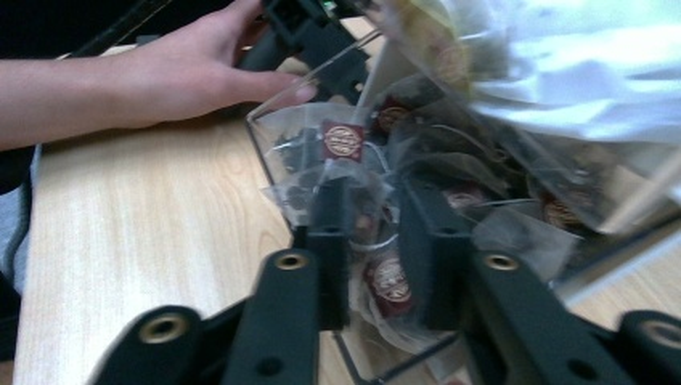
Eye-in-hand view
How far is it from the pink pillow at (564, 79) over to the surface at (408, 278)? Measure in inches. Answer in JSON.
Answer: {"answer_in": null}
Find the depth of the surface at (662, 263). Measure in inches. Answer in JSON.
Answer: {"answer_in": 9.0}
